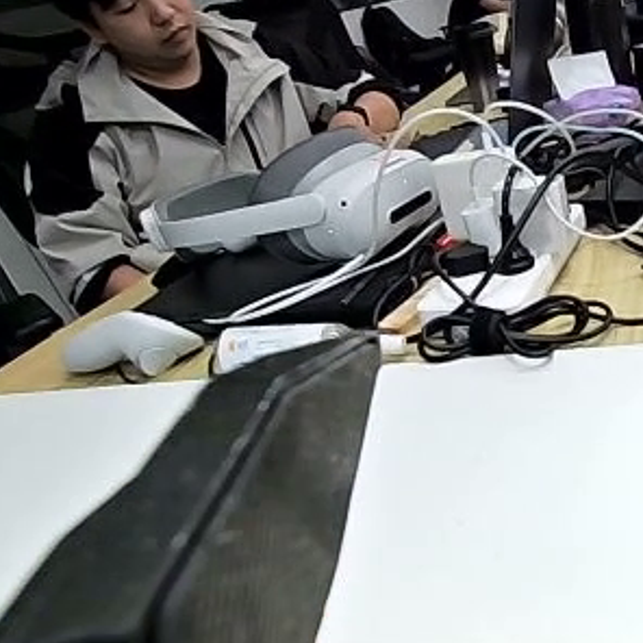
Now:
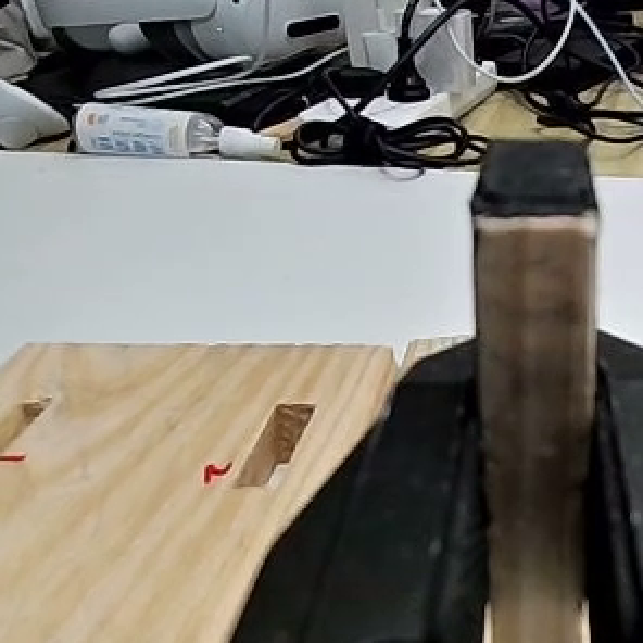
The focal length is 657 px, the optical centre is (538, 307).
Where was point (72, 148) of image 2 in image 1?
[212, 370]
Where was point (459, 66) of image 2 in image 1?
[556, 227]
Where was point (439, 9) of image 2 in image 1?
[535, 181]
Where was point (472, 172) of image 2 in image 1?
[603, 351]
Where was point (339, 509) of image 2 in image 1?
on the gripper
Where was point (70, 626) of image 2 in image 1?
out of view
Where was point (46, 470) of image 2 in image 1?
out of view
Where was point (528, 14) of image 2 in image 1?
[607, 151]
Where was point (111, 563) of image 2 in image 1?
out of view
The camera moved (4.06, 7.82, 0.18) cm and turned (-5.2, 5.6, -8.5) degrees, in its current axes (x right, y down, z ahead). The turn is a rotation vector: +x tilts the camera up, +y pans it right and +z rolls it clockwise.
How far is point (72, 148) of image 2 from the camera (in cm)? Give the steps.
In image 1: (212, 370)
Lens distortion: small
With the camera's turn undone = (212, 370) rotated by (5.2, -5.6, 8.5) degrees = (127, 256)
Disparity in y = 256 − 148 = 108 px
Pixels from centre = 256 − 307 = -51 px
Depth = (focal length × move down − pixels from centre × move ahead) / disparity = (657 × 7.82 − (-51) × 0.18) / 108 = (5137.74 − (-9.18)) / 108 = 5146.92 / 108 = 47.7 cm
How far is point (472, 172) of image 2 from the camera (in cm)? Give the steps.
In image 1: (603, 351)
Lens distortion: small
With the camera's turn undone = (603, 351) rotated by (5.2, -5.6, 8.5) degrees = (536, 296)
Disparity in y = 296 − 172 = 124 px
Pixels from centre = 296 − 307 = -11 px
Depth = (focal length × move down − pixels from centre × move ahead) / disparity = (657 × 7.82 − (-11) × 0.18) / 124 = (5137.74 − (-1.98)) / 124 = 5139.72 / 124 = 41.4 cm
